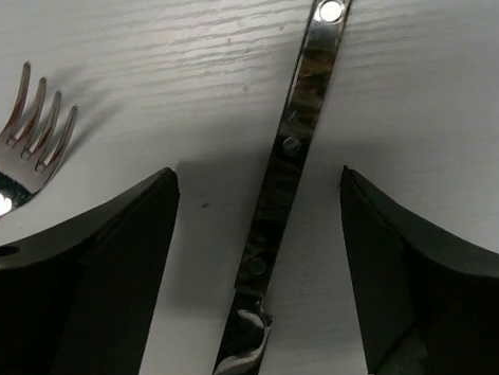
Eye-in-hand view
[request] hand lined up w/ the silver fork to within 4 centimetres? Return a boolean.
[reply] False
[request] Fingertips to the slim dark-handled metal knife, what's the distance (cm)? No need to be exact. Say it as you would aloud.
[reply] Six centimetres.
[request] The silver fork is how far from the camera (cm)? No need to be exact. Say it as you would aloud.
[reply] Fifteen centimetres.
